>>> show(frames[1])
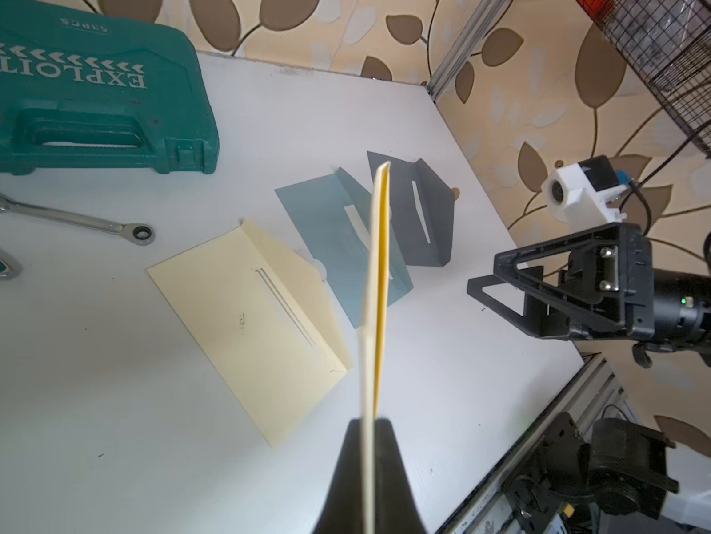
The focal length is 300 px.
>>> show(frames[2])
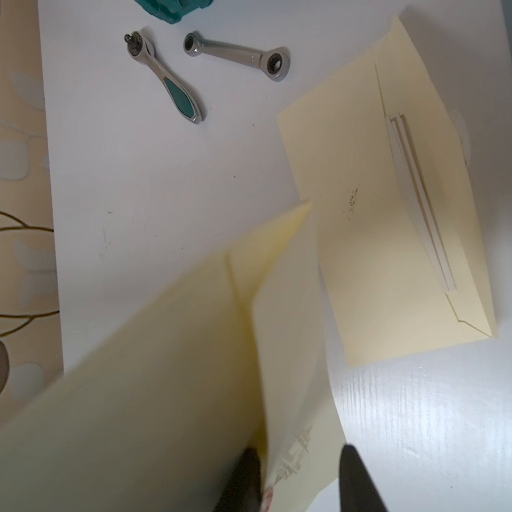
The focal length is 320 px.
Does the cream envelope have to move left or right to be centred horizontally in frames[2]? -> left
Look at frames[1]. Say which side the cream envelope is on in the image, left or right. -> left
